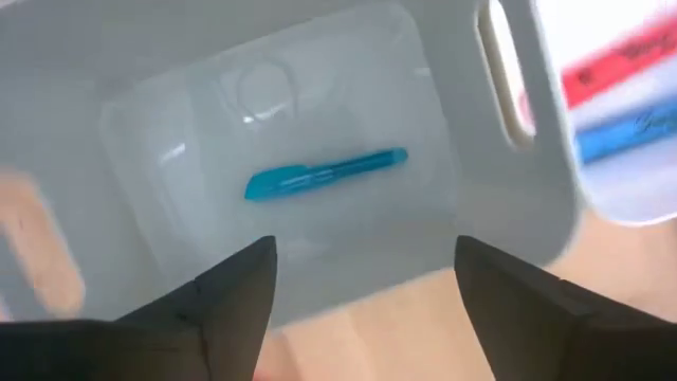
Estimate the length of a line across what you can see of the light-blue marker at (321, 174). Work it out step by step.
Actual span ≈ 8.9 cm
Endpoints: (245, 188), (406, 159)
Span in pixels = √((406 - 245)² + (188 - 159)²) = 164 px
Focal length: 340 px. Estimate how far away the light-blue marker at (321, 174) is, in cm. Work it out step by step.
Distance from the camera = focal length · actual span / span in pixels = 340 · 8.9 / 164 = 18.5 cm
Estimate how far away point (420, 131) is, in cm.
19.0
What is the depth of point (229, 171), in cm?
18.8
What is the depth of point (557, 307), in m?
0.065
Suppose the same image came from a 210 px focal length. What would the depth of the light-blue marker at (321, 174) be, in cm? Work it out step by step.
Distance from the camera = focal length · actual span / span in pixels = 210 · 8.9 / 164 = 11.4 cm
